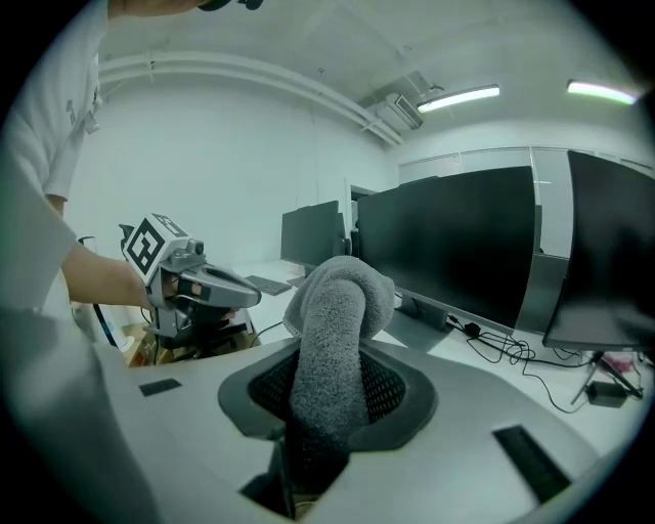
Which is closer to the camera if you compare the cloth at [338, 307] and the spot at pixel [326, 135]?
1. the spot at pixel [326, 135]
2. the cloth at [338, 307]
2
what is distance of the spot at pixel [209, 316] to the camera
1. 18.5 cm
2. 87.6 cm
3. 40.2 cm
1
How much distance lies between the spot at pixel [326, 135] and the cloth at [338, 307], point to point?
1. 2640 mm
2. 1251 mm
1
